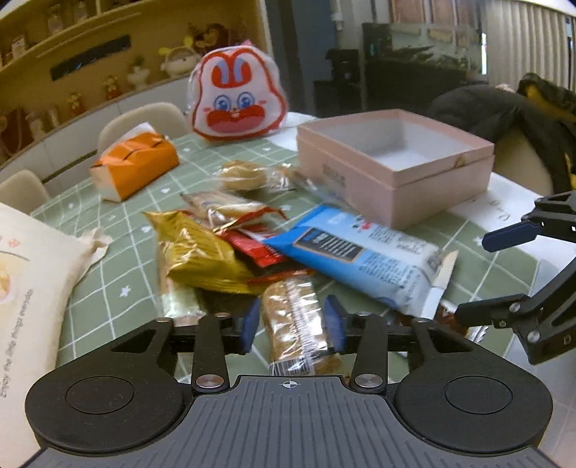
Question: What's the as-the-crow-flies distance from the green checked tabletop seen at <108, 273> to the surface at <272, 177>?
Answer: About 21.8 centimeters.

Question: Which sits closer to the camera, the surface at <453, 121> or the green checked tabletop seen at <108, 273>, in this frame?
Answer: The green checked tabletop seen at <108, 273>.

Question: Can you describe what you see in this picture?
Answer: A black gripper is at a wrapped packet on a green table with grid lines, among other colourful packages, with a pink open-topped container and a red cartoon-faced item behind them.

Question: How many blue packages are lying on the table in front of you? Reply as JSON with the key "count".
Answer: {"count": 1}

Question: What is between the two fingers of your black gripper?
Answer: A wrapped packet

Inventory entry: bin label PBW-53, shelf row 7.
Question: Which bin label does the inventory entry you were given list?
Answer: PBW-53

